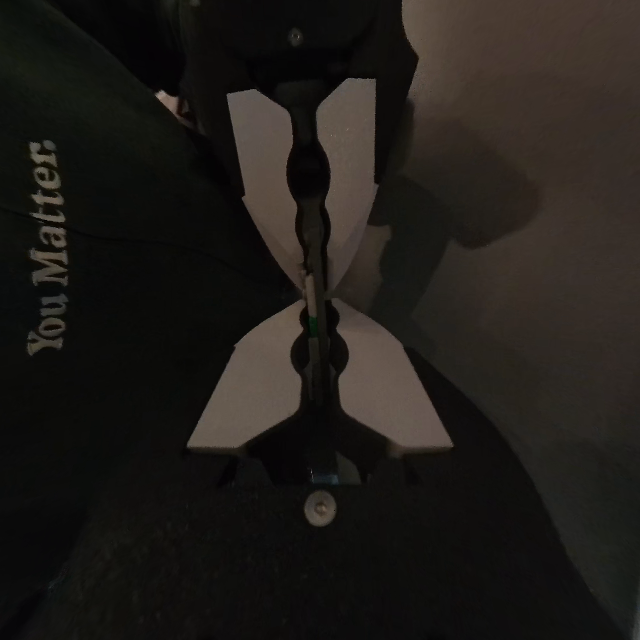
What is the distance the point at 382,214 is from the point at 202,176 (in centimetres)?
15.0

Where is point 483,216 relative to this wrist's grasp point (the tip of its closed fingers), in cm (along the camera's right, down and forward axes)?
(10.3, -5.7, 2.6)

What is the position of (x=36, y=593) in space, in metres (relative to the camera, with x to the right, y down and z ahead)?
(-0.184, 0.178, 0.175)

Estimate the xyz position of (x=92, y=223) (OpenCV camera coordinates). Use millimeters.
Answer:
(-143, -60, 169)

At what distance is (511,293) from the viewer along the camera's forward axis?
0.520ft

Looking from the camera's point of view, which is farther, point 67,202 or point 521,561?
point 67,202

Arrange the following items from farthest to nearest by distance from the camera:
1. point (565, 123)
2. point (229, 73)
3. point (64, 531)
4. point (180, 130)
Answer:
point (180, 130)
point (64, 531)
point (565, 123)
point (229, 73)

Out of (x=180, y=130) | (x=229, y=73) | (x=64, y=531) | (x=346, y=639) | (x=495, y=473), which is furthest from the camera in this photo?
(x=180, y=130)

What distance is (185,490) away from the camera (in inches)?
2.19

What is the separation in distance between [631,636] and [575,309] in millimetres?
153

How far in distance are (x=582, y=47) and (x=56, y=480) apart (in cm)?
39.2

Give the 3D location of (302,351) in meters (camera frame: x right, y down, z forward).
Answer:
(-0.007, 0.012, 0.101)

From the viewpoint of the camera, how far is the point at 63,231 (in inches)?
6.31

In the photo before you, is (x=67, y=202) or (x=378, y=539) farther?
(x=67, y=202)

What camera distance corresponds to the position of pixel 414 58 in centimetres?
11.1

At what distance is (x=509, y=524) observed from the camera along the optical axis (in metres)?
0.05

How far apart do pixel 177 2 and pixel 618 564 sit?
0.45m

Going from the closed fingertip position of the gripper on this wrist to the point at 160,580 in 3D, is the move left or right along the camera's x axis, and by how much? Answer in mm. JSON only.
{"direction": "left", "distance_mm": 25}

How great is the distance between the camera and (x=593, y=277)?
138mm

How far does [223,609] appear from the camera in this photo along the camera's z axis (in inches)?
1.52

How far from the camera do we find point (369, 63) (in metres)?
0.11

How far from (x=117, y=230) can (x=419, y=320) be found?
0.21 meters

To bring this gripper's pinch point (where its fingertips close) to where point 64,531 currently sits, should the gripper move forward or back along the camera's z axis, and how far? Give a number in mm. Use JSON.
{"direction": "forward", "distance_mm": 30}

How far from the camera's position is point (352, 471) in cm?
21.4

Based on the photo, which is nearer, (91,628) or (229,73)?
(91,628)

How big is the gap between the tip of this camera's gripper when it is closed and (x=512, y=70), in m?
0.19

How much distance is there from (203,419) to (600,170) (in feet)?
0.71
